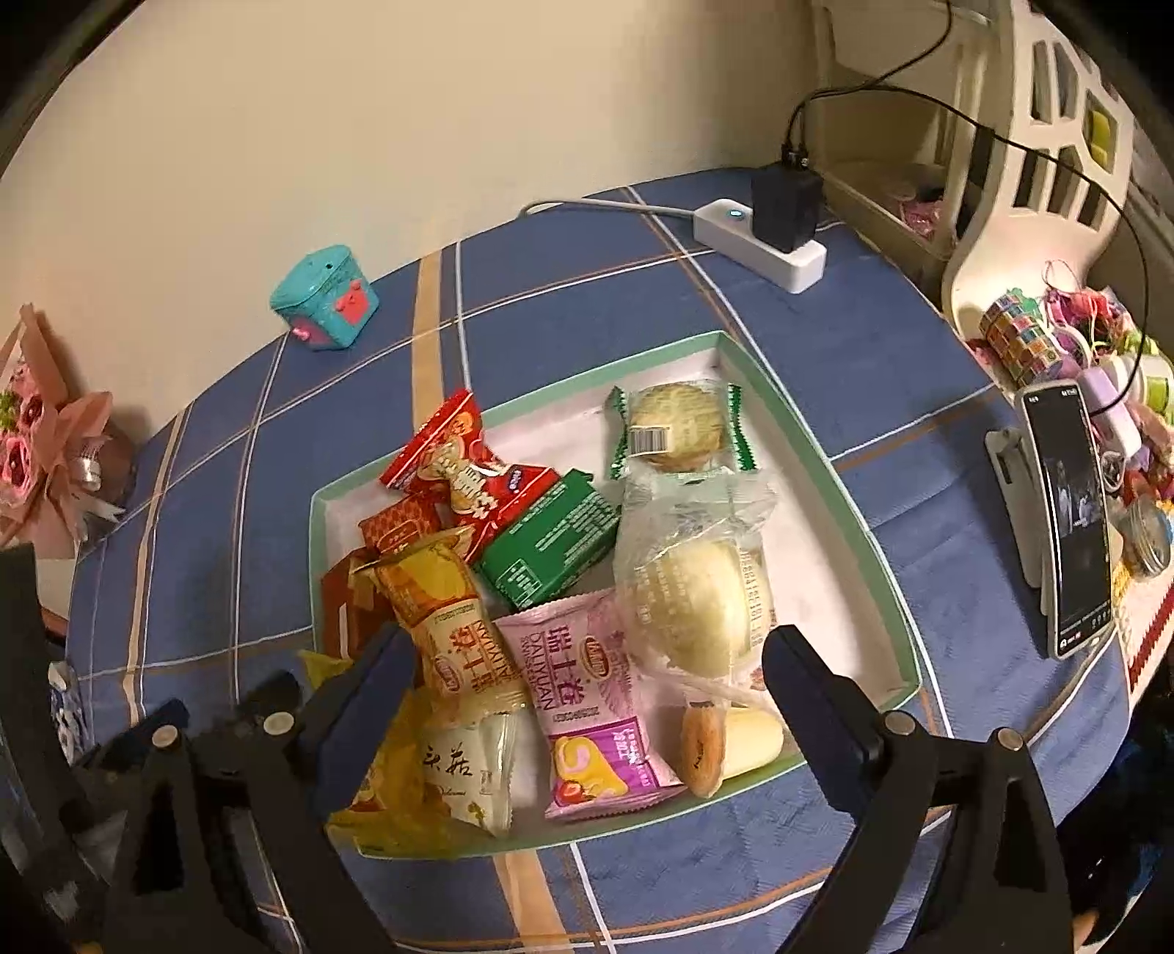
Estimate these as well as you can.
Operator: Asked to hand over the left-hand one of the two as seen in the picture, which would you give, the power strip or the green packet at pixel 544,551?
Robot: the green packet
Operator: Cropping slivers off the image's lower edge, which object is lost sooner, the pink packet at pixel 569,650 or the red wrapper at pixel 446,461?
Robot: the pink packet
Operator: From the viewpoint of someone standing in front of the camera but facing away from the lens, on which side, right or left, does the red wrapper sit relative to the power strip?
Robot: left
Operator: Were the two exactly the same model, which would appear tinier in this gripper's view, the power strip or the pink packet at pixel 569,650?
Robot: the power strip
